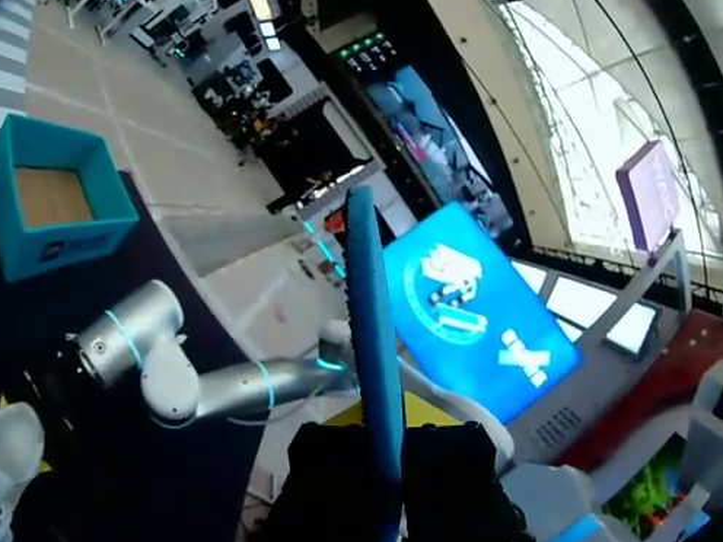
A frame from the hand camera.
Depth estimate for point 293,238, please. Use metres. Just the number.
6.68
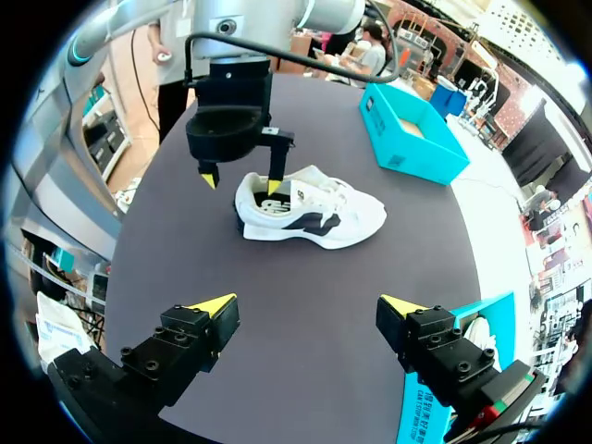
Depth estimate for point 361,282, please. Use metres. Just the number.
0.36
